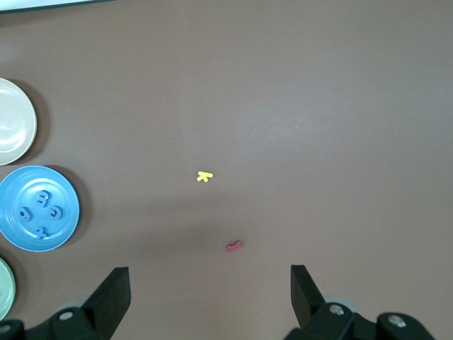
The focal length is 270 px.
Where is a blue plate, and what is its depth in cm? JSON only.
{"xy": [35, 176], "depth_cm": 63.1}
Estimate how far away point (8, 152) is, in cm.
63.2
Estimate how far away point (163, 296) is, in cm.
64.5
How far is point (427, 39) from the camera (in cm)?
58.6
